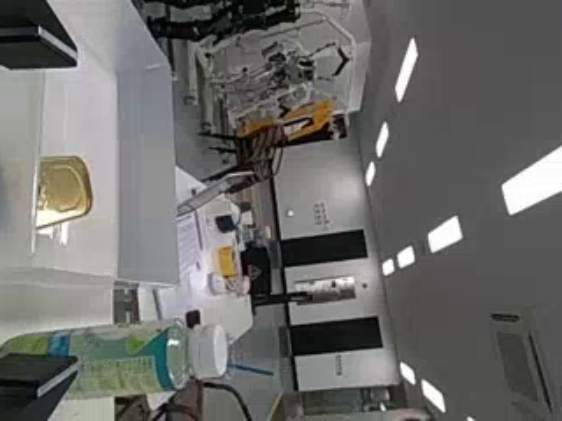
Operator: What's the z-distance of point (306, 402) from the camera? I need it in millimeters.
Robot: 8456 millimeters
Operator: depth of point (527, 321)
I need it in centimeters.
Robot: 322.3 centimeters
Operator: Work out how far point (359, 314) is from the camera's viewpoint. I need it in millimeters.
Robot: 8619 millimeters
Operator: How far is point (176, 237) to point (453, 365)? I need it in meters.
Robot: 5.576 meters
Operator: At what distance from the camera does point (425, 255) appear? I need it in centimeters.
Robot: 576.3 centimeters
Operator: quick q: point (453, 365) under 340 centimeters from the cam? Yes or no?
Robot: No
